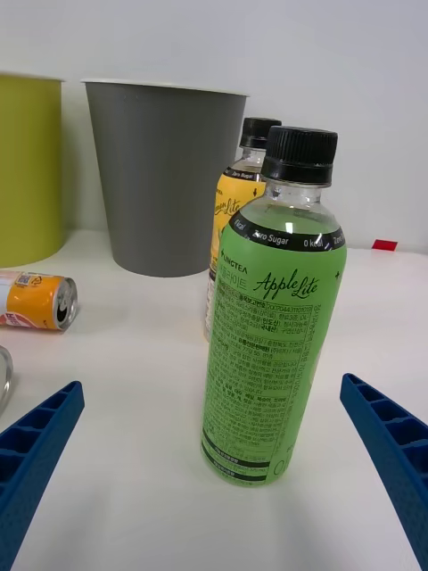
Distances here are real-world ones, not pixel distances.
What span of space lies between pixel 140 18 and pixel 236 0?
13.0 centimetres

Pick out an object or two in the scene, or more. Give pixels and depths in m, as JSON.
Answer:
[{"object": "upright green bottle", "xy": [272, 321], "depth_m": 0.160}]

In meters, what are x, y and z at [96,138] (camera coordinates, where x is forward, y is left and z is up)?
(0.419, 0.140, 0.178)

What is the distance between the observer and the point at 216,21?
469 mm

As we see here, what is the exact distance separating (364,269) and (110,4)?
519 mm

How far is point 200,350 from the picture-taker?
33.9 cm

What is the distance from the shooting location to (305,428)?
0.869 feet

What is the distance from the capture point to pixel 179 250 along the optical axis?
455 millimetres

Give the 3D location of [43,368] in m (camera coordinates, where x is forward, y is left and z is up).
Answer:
(0.299, 0.146, -0.070)

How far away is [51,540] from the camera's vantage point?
185 millimetres

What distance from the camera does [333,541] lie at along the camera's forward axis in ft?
0.641

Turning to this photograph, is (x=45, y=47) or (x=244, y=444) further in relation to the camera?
(x=45, y=47)

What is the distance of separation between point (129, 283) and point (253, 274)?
319 mm

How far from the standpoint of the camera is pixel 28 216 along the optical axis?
449 mm

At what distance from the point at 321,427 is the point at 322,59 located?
495 mm

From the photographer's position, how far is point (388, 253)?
2.065 ft

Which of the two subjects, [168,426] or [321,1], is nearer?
[168,426]

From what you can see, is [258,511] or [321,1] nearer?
[258,511]
